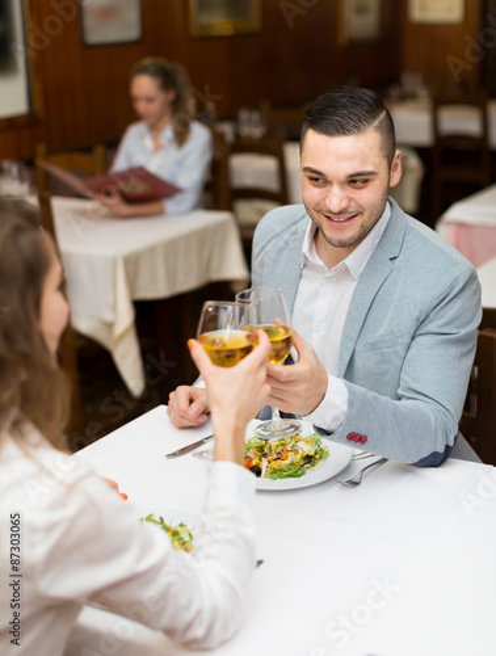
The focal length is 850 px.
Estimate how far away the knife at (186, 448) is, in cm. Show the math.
Opposite edges: (167, 458), (213, 437)
True size across the line of sight ≈ 9.3 cm
Size in the image = √((213 - 167)² + (458 - 437)²) = 51 px
Depth = focal length · true size / size in the image = 850 · 9.3 / 51 = 155.0 cm
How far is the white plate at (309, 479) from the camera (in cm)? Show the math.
Opposite edges: (192, 454), (352, 457)
True size across the line of sight ≈ 27.2 cm
Size in the image = √((352 - 192)² + (457 - 454)²) = 160 px
Depth = focal length · true size / size in the image = 850 · 27.2 / 160 = 144.5 cm
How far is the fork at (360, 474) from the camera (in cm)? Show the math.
Opposite edges: (344, 486), (387, 459)
True size across the line of sight ≈ 8.5 cm
Size in the image = √((387 - 344)² + (486 - 459)²) = 51 px
Depth = focal length · true size / size in the image = 850 · 8.5 / 51 = 141.7 cm
